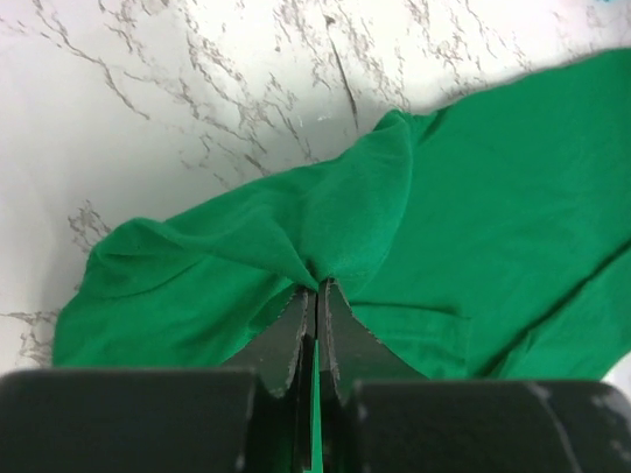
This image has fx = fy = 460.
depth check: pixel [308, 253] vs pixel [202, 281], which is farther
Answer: pixel [202, 281]
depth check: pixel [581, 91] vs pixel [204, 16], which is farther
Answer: pixel [581, 91]
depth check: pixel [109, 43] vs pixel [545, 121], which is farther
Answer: pixel [545, 121]
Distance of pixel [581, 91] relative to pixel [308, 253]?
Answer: roughly 0.346 meters
